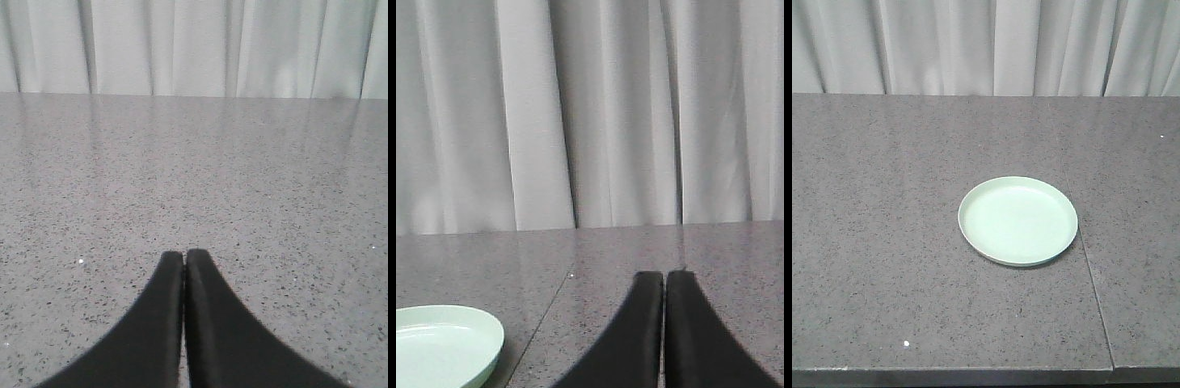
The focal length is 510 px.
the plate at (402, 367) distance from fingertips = 397mm
